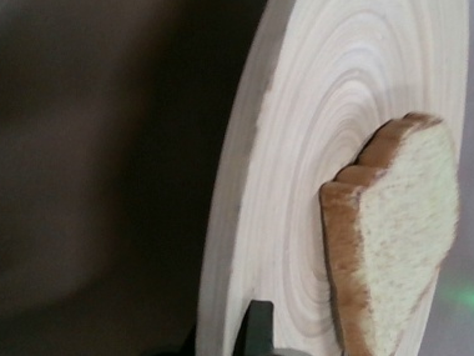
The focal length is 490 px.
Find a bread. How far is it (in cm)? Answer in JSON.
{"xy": [398, 234], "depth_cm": 25.8}
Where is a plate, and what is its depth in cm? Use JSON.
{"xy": [361, 109], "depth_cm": 24.4}
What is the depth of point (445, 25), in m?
0.296
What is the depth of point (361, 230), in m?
0.224
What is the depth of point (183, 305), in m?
0.190
